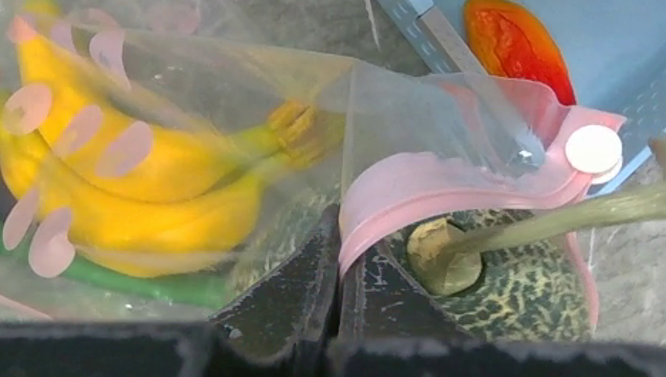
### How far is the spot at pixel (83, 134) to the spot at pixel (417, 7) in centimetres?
About 19.5 centimeters, straight-line.

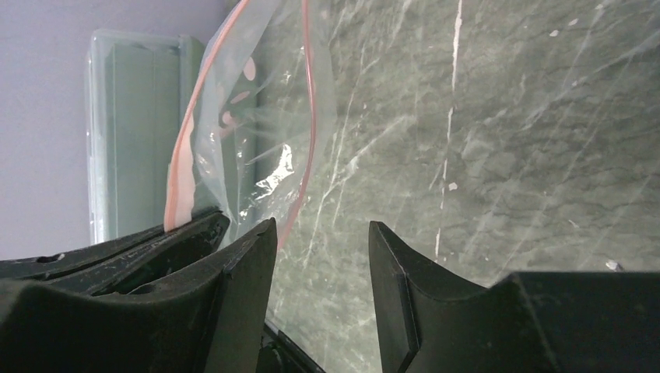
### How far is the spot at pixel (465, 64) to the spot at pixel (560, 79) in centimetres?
About 7.0 centimeters, straight-line.

